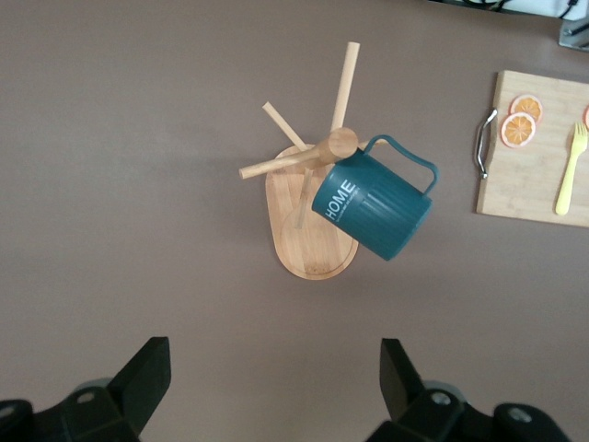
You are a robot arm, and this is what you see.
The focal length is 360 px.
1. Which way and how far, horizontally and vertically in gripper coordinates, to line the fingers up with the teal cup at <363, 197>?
Go 2.8 inches right and 2.9 inches up.
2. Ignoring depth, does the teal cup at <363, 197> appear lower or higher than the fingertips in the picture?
The teal cup at <363, 197> is higher in the picture.
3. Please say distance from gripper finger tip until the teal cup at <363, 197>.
Estimated at 8.1 inches.
